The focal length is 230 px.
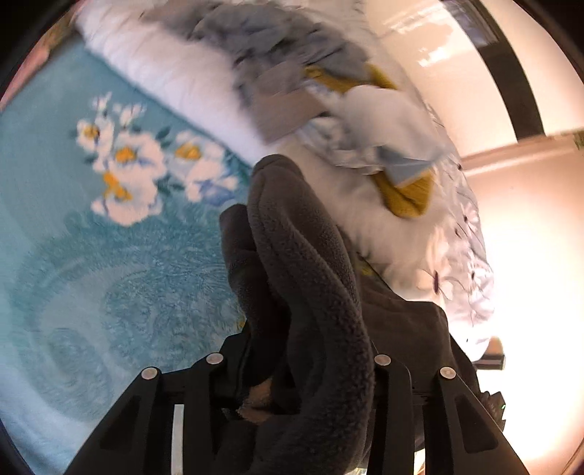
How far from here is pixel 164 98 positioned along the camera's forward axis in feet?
0.625

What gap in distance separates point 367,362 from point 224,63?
0.334 metres

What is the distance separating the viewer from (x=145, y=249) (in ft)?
0.579

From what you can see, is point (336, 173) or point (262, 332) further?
point (336, 173)

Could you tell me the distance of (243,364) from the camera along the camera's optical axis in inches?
2.89

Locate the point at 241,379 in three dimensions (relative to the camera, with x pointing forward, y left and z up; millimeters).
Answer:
(67, 19, -46)

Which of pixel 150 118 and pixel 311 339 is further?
pixel 150 118

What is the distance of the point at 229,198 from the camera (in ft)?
0.772

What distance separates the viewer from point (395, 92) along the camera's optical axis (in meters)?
0.205

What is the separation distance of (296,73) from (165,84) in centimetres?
17.4

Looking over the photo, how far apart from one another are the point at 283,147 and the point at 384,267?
251 millimetres

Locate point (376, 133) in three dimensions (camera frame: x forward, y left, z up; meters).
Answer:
(0.209, -0.089, 0.125)

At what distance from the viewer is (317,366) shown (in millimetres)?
66

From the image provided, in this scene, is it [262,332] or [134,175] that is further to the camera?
[134,175]

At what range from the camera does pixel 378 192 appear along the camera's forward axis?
0.332 m

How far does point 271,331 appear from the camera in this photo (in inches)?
3.43

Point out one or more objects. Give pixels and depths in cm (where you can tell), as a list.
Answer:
- dark grey fleece garment (303, 263): 7.8 cm
- white duvet (164, 69)
- teal floral blanket (91, 238)

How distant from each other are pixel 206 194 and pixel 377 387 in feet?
0.740
